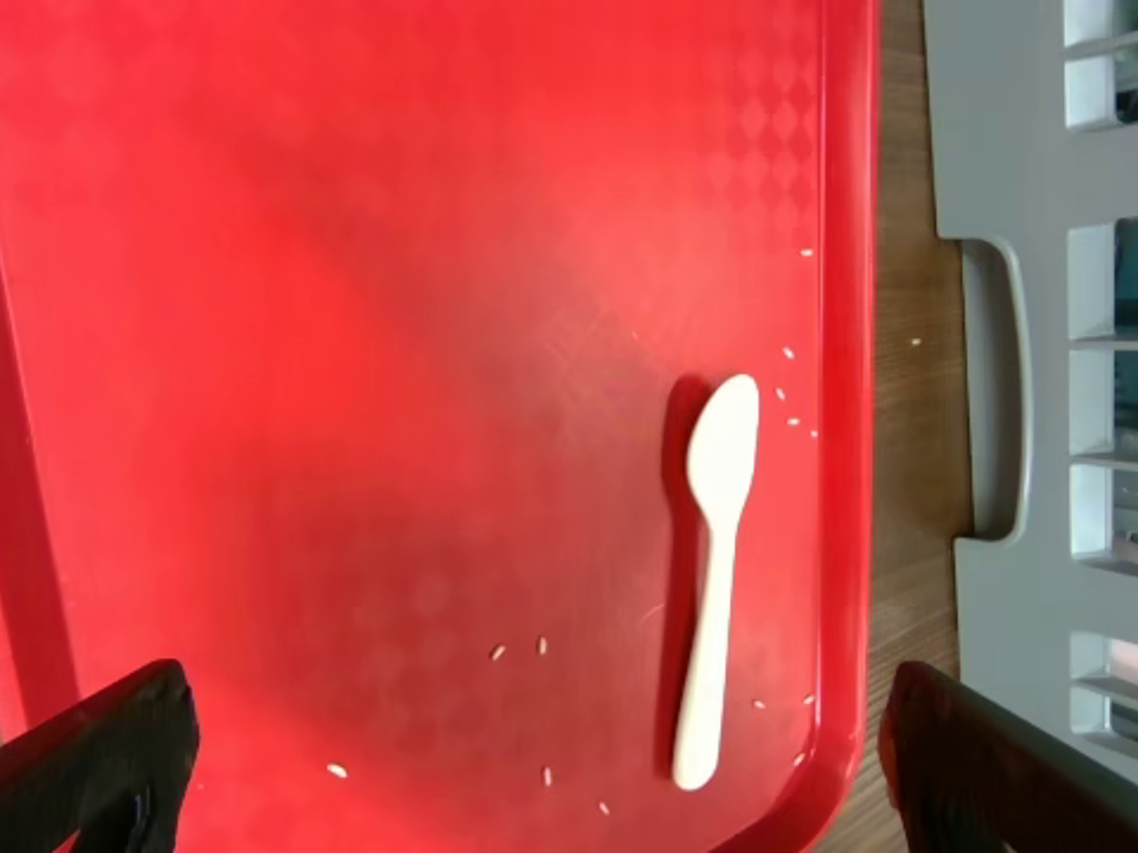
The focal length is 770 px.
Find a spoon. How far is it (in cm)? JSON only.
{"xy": [721, 451], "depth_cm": 27.4}
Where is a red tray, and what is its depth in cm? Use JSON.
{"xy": [352, 257], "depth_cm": 20.4}
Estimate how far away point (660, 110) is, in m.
0.253
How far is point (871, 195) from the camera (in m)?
0.297
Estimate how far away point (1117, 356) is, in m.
0.318
